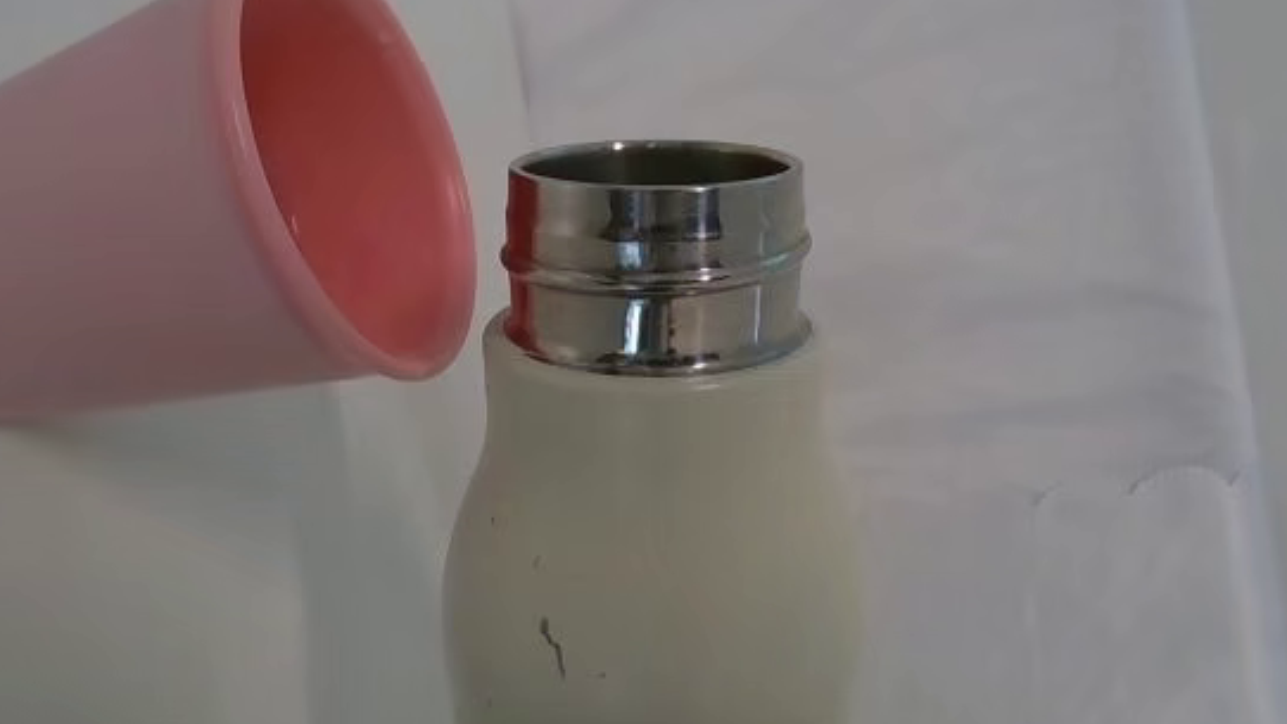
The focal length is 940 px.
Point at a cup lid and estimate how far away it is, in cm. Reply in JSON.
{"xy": [155, 221], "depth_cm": 12.1}
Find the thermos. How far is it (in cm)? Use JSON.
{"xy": [656, 672], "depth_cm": 12.2}
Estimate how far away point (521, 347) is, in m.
0.117
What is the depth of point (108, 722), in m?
0.180
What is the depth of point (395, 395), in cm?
31.1
